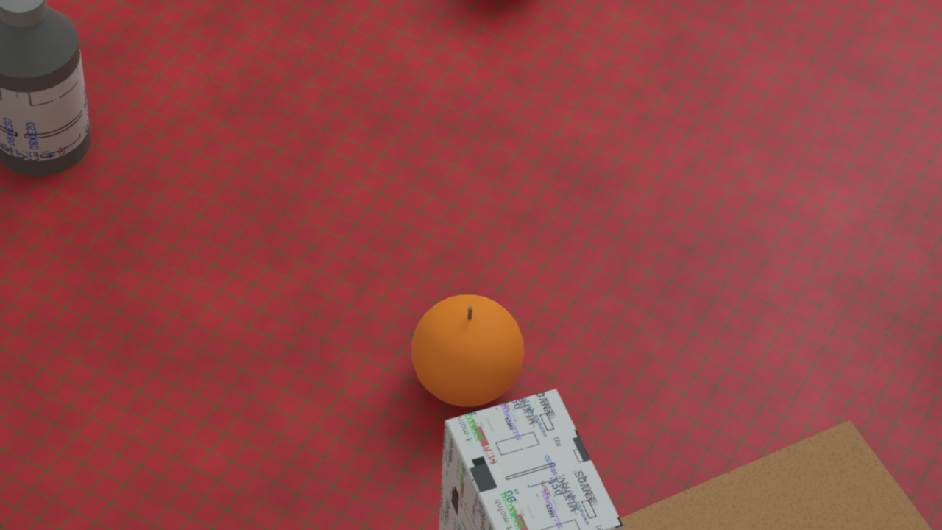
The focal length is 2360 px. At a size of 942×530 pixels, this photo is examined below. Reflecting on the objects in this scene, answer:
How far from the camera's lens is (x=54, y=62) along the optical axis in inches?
57.61

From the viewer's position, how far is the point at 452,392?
4.573ft

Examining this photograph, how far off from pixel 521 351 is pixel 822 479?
193mm

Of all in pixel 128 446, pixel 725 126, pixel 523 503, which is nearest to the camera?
pixel 523 503

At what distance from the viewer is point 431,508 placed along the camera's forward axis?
138.1 centimetres

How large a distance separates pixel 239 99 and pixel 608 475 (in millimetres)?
380

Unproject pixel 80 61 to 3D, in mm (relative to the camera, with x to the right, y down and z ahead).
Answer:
(-247, -129, 1493)

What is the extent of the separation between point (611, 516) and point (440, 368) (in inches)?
9.11

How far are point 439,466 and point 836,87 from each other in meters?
0.42

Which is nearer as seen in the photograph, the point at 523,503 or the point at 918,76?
the point at 523,503

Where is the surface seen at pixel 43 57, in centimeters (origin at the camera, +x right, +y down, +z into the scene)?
(-26.5, -12.9, 145.9)

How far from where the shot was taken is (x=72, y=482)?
1.38 meters

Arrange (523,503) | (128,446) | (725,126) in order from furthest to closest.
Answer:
1. (725,126)
2. (128,446)
3. (523,503)

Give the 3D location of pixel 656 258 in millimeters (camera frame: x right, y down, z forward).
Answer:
(118, -4, 1508)

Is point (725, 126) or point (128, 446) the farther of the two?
point (725, 126)

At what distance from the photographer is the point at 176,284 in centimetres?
147.9

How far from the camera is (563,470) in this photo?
120.1cm

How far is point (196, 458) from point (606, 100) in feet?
1.29

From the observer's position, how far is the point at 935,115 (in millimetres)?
1596

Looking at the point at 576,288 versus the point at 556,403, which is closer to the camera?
the point at 556,403

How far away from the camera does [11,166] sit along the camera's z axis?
1.53 metres

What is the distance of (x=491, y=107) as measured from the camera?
1585mm

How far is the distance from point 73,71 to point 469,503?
0.44m
